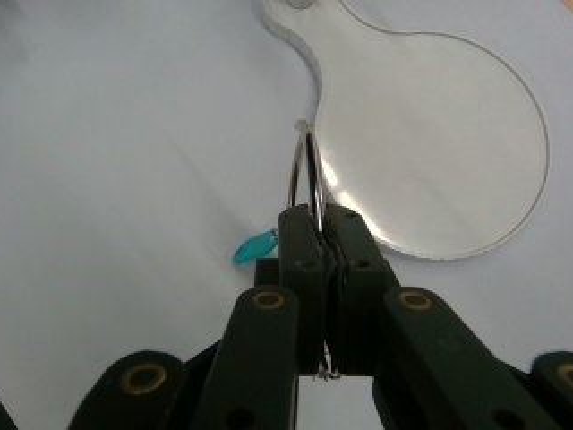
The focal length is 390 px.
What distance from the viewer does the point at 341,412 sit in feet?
0.843

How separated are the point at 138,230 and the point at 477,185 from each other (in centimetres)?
23.9

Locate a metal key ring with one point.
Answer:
(305, 169)

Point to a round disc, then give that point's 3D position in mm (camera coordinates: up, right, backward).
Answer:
(432, 135), at (57, 104, -277)

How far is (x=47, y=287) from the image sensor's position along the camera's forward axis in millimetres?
262

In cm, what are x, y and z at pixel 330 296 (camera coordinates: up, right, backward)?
(-1.8, 1.0, -8.8)

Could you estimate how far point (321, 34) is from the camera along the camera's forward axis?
285 mm

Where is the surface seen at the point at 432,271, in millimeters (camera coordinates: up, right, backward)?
(-40, 103, -274)

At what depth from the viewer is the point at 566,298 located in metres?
0.274

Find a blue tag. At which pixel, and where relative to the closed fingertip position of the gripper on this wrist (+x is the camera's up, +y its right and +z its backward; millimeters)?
(255, 246), offset (-15, -30, -155)

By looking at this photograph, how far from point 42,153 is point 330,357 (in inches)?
10.87

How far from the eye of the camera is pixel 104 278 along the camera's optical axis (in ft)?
0.866

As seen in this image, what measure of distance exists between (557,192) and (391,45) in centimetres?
16.4

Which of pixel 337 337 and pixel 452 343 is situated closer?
pixel 452 343

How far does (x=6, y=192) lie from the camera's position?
0.889ft

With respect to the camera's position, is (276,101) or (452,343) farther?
(276,101)

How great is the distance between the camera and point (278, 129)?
28.5 centimetres

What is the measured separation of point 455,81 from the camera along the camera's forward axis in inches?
11.19

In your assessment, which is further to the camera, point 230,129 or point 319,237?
point 230,129

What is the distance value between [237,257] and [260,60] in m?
0.149
